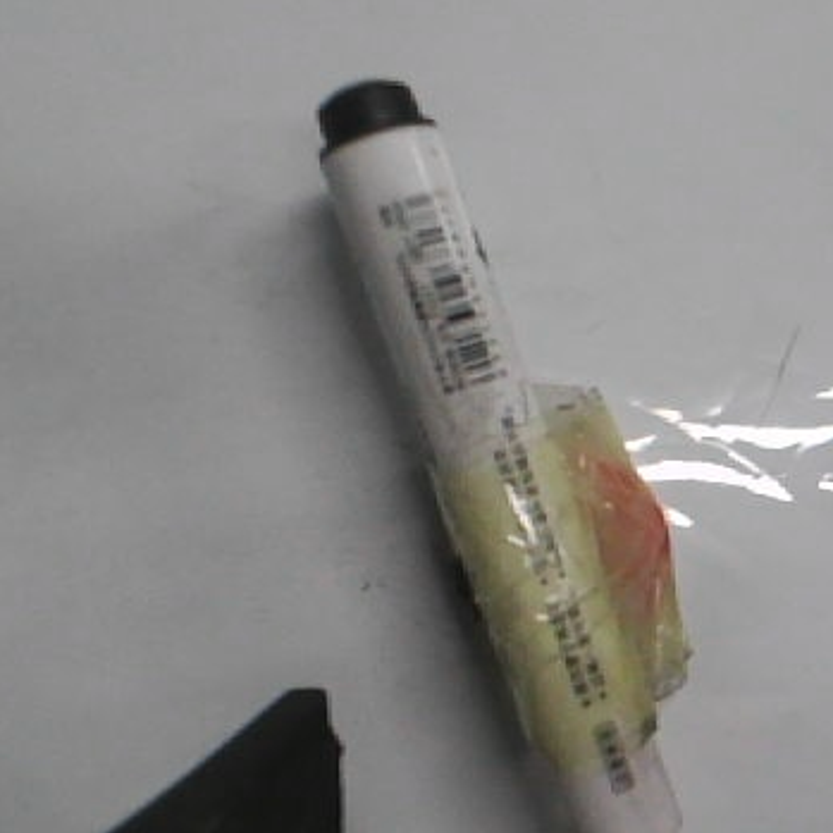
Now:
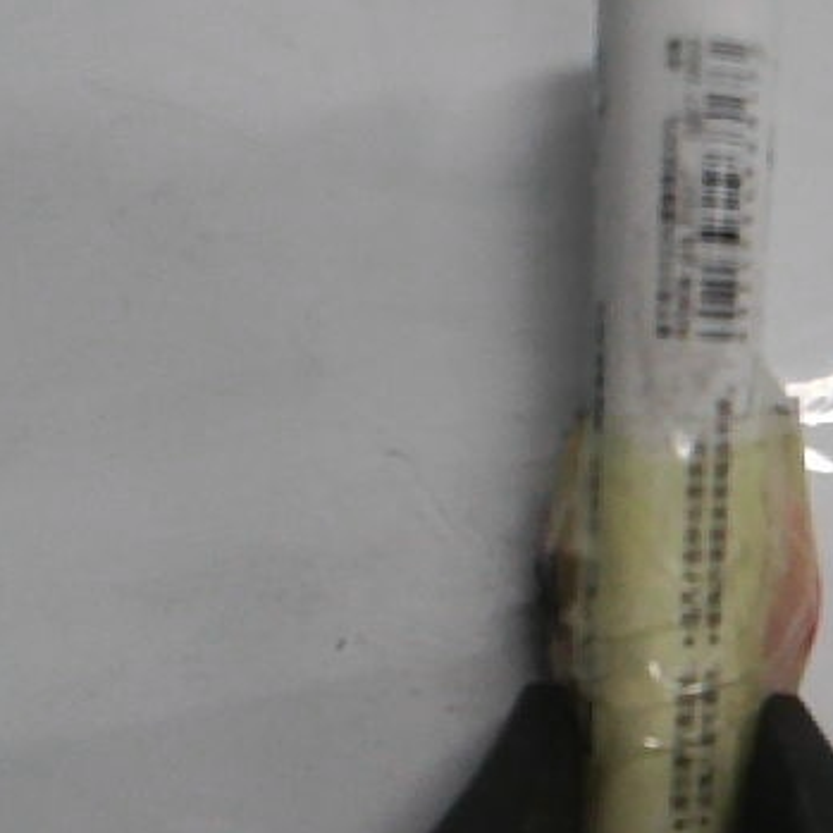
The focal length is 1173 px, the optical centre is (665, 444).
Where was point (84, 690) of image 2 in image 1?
[211, 627]
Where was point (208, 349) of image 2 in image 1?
[302, 387]
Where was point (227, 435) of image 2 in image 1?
[314, 447]
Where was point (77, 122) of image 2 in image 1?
[215, 231]
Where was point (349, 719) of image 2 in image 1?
[397, 649]
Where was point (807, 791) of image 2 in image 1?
on the gripper
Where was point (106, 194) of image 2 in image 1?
[234, 280]
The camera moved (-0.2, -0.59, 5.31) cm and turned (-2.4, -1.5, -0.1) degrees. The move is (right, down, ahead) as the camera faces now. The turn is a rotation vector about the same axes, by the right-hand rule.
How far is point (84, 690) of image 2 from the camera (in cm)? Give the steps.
Match in image 1: (211, 627)
Lens distortion: small
Without the rotation = (211, 627) rotated by (2.4, 1.5, 0.1) degrees = (248, 575)
Disparity in x = 248 - 84 = 164 px
Pixels from centre = 248 - 665 = -417 px
Depth = (focal length * move right - pixels from centre * move ahead) / disparity = (1173 * (-0.2) - (-417) * 5.31) / 164 = (-234.6 - (-2214.27)) / 164 = 1979.67 / 164 = 12.1 cm
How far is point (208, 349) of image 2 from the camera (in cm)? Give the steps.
Match in image 1: (302, 387)
Lens distortion: small
Without the rotation = (302, 387) rotated by (2.4, 1.5, 0.1) degrees = (335, 338)
Disparity in x = 335 - 208 = 127 px
Pixels from centre = 335 - 665 = -330 px
Depth = (focal length * move right - pixels from centre * move ahead) / disparity = (1173 * (-0.2) - (-330) * 5.31) / 127 = (-234.6 - (-1752.3)) / 127 = 1517.7 / 127 = 12.0 cm
